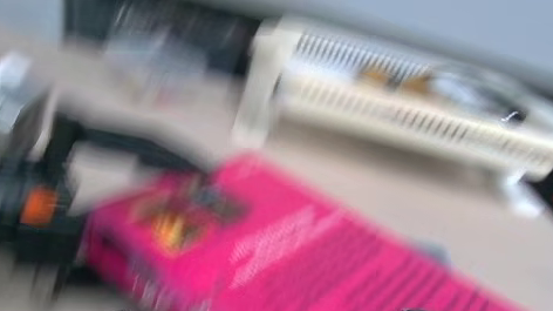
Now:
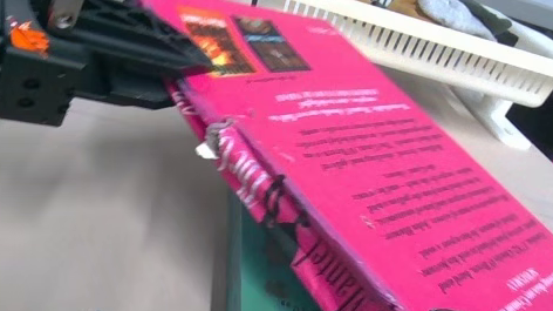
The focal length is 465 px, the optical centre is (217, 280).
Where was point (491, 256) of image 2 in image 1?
out of view
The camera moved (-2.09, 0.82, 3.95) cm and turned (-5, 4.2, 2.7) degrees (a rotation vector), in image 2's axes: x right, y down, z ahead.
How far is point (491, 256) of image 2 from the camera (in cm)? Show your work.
Same point in image 1: out of view, so can't triangulate
Depth: about 19.6 cm
